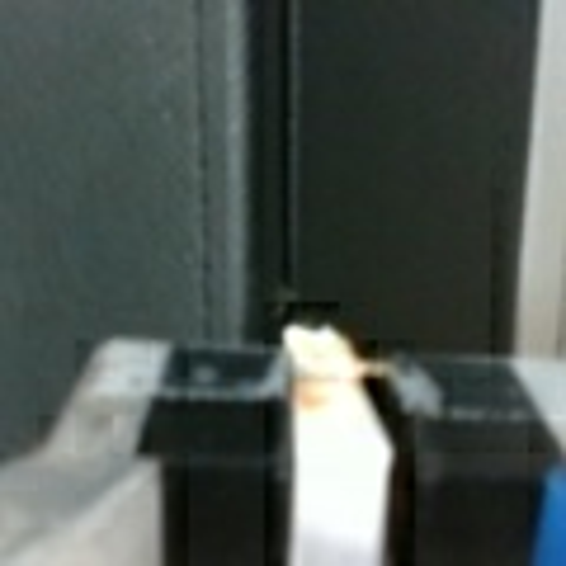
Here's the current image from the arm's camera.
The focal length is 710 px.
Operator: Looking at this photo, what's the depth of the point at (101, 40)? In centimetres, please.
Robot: 8.1 cm
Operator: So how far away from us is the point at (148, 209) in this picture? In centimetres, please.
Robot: 7.9 cm
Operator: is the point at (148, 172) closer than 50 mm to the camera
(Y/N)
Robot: N
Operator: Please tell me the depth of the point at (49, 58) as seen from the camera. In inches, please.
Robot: 3.6 in
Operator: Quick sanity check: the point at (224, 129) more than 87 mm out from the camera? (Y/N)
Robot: N
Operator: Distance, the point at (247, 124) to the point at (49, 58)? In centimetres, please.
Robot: 3.9 cm
